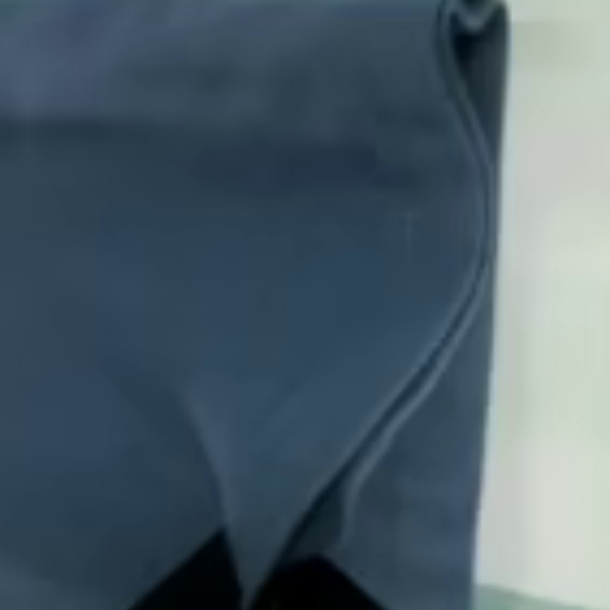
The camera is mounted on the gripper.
depth of point (x=305, y=131) - 21.8 centimetres
point (x=201, y=6) camera depth - 22.1 centimetres
distance from point (x=305, y=131) to point (x=170, y=28) - 3.9 centimetres
depth reading for point (x=170, y=28) - 22.3 centimetres
